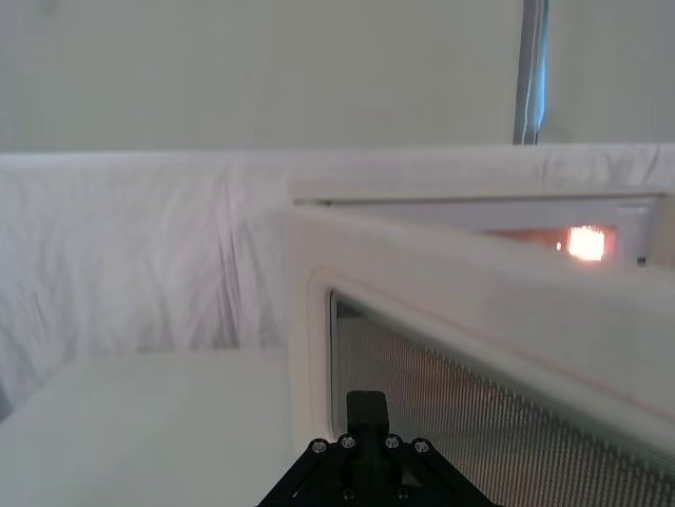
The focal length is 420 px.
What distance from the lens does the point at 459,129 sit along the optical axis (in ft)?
3.068

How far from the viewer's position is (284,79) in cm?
88.1

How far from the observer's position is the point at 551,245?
0.359 meters

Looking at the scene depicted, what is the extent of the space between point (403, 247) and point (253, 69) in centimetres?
78.5

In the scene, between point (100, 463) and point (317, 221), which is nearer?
point (317, 221)

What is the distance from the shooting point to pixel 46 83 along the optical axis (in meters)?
0.830

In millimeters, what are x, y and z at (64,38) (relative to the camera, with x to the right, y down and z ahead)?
(-542, -425, 815)

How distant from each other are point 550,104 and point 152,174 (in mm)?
846

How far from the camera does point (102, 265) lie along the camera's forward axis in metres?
0.684

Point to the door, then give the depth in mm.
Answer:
(475, 318), 182 mm

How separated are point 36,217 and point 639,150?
3.341 ft

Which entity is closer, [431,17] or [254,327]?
[254,327]

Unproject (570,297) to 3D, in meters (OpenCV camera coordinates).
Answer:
(0.080, 0.015, 0.145)

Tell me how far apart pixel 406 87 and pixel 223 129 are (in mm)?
406

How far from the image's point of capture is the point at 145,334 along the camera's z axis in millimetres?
714

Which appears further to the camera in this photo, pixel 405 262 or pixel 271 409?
pixel 271 409

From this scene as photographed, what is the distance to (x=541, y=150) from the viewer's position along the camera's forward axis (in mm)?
706

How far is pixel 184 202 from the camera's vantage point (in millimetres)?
674
